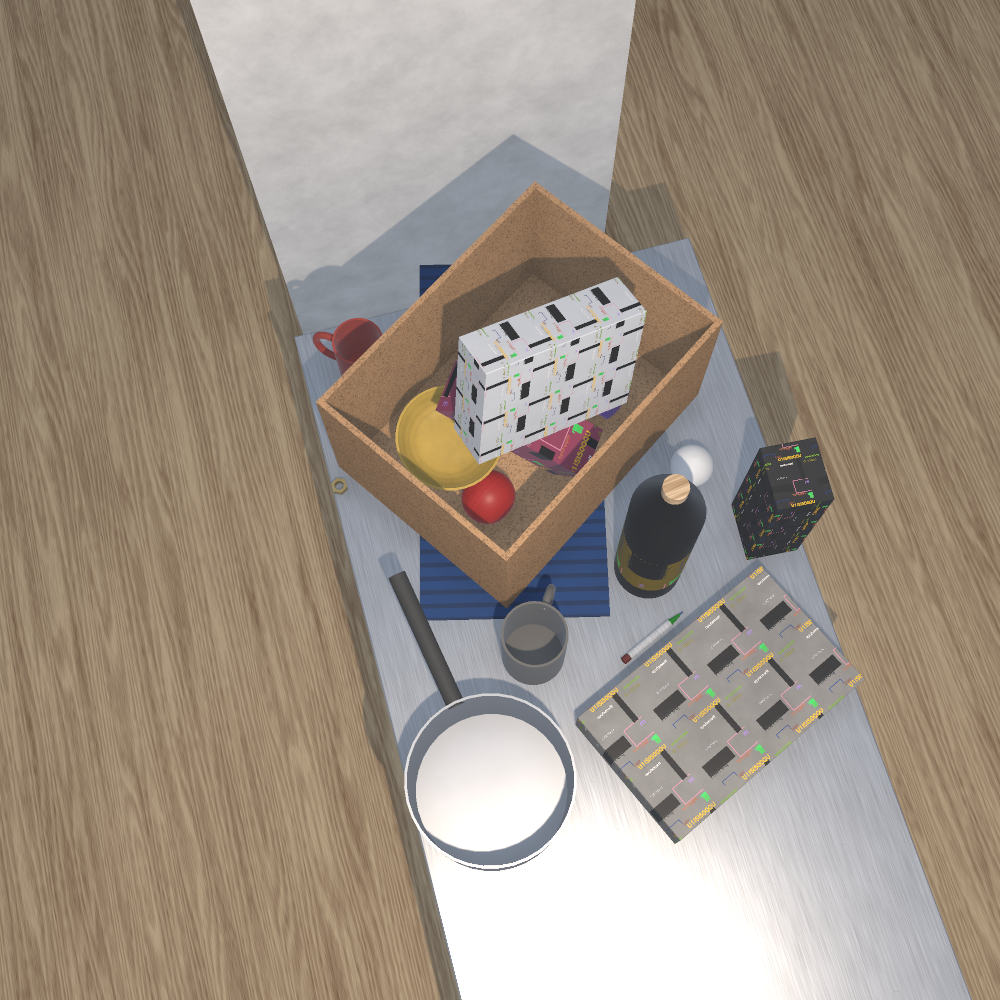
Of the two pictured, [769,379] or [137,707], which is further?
[769,379]

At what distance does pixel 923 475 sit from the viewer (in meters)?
2.403

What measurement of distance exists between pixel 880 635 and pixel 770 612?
779 millimetres

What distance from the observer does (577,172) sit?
222.1cm

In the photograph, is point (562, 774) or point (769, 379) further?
point (769, 379)

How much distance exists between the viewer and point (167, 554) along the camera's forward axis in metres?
2.363

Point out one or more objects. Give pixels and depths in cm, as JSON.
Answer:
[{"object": "mug", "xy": [534, 640], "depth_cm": 165.7}, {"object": "ball", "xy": [692, 463], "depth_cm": 167.9}]

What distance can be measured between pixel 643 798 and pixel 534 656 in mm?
227

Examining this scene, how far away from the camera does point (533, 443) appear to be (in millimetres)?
1602

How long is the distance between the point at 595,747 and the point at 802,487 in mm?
412

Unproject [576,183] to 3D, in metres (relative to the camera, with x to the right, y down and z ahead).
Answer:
(0.134, -0.553, 2.254)

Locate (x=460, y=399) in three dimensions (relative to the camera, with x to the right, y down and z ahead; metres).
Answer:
(-0.046, -0.117, 1.496)

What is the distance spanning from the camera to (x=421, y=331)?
1632 millimetres

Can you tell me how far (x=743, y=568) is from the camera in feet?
5.546

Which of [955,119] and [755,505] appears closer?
[755,505]

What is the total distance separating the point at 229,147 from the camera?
2645 mm

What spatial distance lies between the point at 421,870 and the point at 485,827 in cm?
64.8

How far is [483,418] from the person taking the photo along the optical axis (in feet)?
4.779
